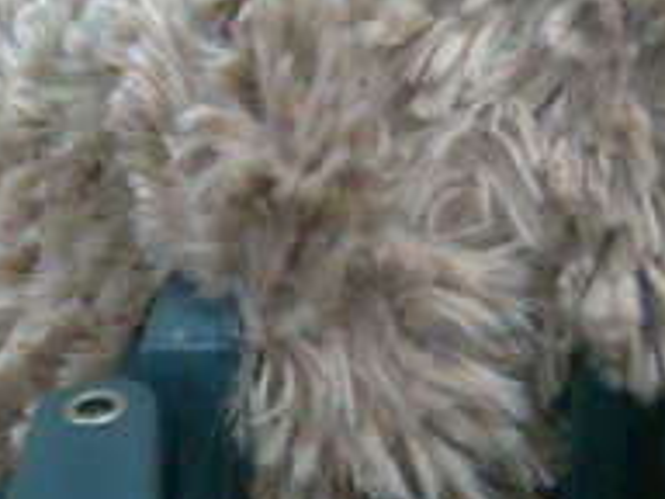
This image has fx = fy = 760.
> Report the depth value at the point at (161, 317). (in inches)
about 3.1in
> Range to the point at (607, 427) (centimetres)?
about 7.5cm
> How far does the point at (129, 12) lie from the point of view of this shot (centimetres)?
about 8.5cm
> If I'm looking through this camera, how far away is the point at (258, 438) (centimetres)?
about 7.5cm
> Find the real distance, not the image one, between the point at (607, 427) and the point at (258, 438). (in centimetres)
about 3.4cm
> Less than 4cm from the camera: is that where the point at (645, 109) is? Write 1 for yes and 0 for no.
0
